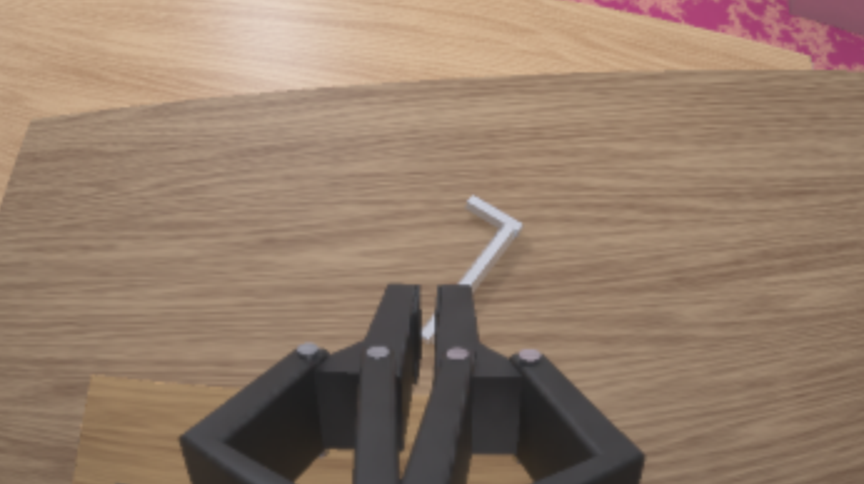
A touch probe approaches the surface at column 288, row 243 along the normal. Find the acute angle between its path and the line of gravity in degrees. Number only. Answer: 0
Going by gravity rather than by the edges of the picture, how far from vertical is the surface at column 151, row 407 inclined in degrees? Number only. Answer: 90
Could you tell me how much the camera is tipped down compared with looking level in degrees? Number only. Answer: 62
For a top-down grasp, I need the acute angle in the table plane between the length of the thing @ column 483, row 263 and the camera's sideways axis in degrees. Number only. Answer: 53
